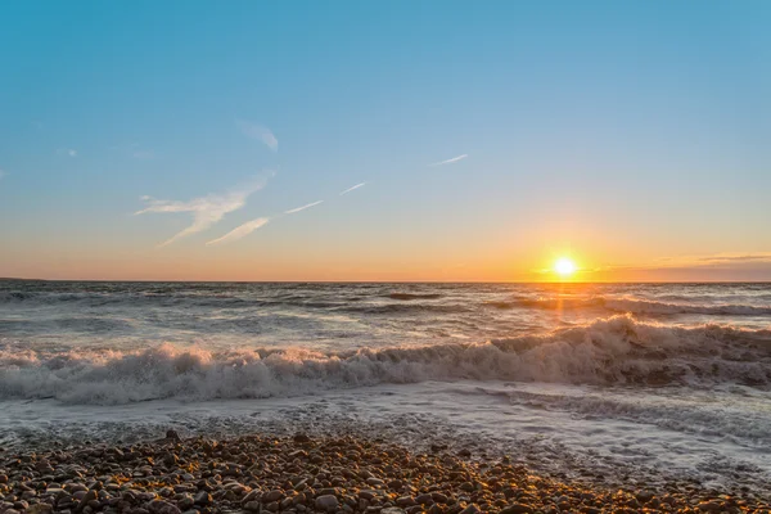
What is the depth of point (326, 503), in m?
4.344
